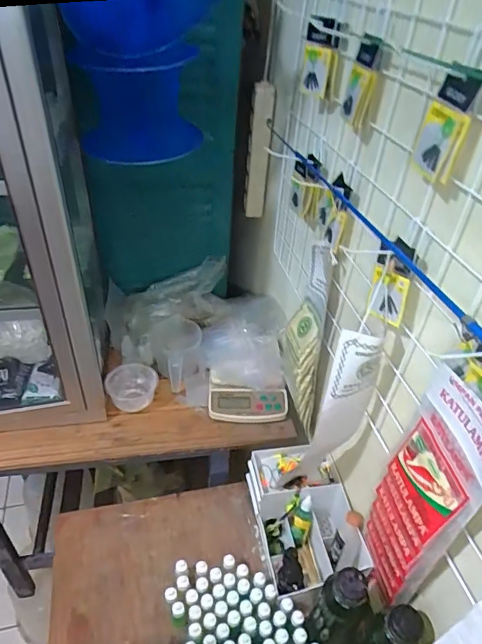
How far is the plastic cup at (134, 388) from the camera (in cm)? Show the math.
Edges: (104, 384), (158, 384)
Real size ≈ 10.8 cm
Size in the image = 158 − 104 = 54 px
Focal length ≈ 460 px
Distance from the camera = focal length × real size ÷ size in the image = 460 × 10.8 ÷ 54 = 92.0 cm
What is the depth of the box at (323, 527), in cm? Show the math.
Edges: (272, 448), (312, 589)
Real size ≈ 25.5 cm
Size in the image = √((312 − 272)² + (589 − 448)²) = 147 px
Distance from the camera = focal length × real size ÷ size in the image = 460 × 25.5 ÷ 147 = 79.8 cm
